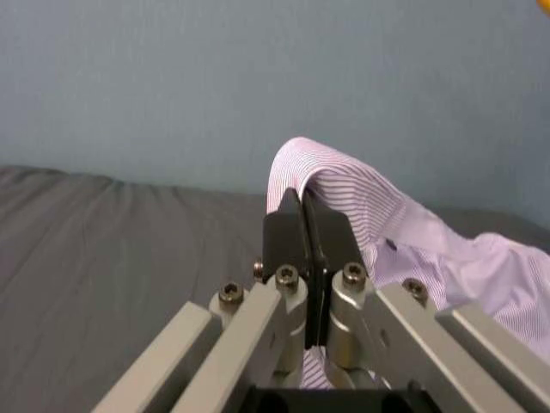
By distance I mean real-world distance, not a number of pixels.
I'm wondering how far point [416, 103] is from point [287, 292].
52.0 cm
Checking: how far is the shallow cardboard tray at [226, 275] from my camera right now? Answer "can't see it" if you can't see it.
can't see it
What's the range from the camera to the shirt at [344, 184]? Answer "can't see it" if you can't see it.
15.4 cm
